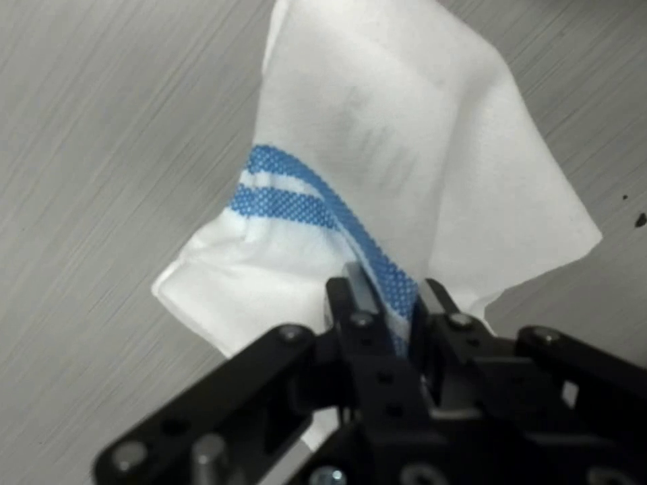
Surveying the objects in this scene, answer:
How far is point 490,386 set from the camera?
10.0 centimetres

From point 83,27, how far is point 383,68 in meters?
0.160

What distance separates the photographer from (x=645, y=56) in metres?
0.253

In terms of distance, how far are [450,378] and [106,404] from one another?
0.978 ft

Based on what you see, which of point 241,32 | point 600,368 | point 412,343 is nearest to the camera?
point 600,368

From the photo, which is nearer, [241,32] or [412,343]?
[412,343]

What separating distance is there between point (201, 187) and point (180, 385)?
14.8 cm

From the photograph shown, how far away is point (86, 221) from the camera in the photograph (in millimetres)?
278

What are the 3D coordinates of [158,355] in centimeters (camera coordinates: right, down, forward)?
(-11.1, 7.5, 32.3)

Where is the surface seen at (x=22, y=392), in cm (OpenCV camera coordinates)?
(-21.0, 10.5, 33.2)

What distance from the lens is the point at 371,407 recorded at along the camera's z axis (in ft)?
0.298

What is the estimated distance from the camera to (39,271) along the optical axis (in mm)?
290

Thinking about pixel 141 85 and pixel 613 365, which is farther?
pixel 141 85

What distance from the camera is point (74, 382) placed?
1.082ft

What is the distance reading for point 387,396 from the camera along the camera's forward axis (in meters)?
0.093

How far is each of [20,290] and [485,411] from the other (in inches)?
11.56

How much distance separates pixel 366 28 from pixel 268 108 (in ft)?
0.147

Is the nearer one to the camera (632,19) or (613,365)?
(613,365)

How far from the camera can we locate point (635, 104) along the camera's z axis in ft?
0.863

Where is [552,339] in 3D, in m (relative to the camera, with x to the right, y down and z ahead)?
(0.056, 0.024, 0.125)

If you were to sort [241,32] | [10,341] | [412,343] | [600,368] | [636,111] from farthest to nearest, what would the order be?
[10,341] > [636,111] > [241,32] > [412,343] > [600,368]

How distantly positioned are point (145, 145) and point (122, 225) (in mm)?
51

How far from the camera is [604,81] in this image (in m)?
0.258
